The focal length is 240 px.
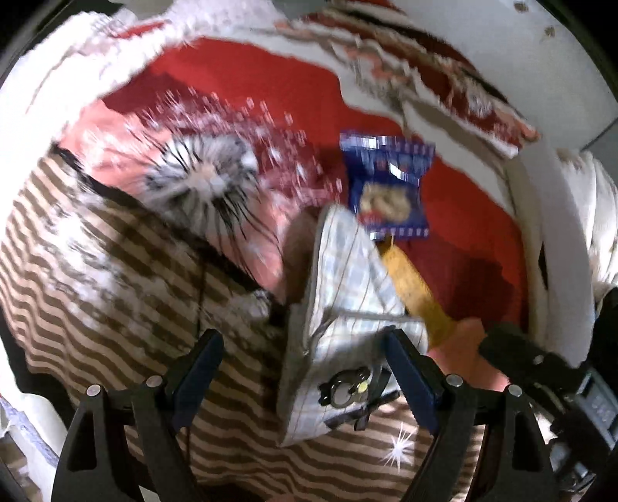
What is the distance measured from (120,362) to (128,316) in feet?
0.09

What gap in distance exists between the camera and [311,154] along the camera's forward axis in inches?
6.36

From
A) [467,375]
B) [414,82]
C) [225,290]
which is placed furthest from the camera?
[414,82]

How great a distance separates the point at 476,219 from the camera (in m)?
0.19

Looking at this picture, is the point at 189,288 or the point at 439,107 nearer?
the point at 189,288

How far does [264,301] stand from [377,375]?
2.88 inches

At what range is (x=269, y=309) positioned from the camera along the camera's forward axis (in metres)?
0.13

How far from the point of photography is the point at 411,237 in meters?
0.17

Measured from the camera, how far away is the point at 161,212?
114 millimetres

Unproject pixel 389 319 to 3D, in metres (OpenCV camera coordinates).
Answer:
(0.040, 0.024, 0.107)

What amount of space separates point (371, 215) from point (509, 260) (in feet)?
0.63

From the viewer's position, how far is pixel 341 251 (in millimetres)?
108

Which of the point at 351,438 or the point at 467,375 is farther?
the point at 467,375

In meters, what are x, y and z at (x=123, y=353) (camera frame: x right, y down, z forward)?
(-0.099, 0.046, 0.095)

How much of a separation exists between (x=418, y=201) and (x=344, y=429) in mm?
173

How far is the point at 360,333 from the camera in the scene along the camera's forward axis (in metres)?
0.10

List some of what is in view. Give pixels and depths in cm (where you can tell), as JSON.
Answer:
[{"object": "blue snack packet", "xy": [389, 189], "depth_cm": 15.8}, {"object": "white fabric bag", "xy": [532, 232]}, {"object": "yellow packet", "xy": [414, 292], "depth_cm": 15.3}, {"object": "checked cloth pouch", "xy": [344, 306], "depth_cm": 10.4}]

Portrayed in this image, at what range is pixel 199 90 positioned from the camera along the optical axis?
15.8 cm
